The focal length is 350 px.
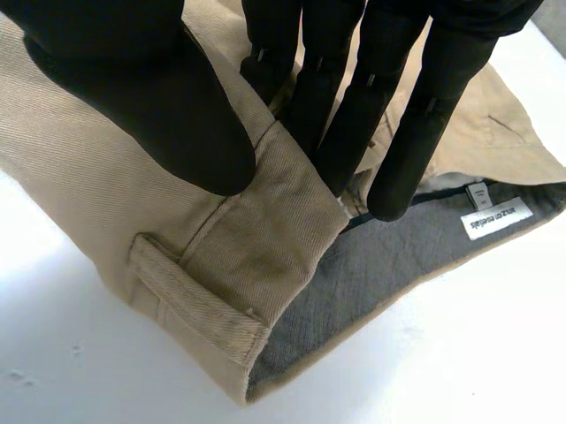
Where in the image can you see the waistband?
[266, 256]

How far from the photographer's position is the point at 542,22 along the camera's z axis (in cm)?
57.0
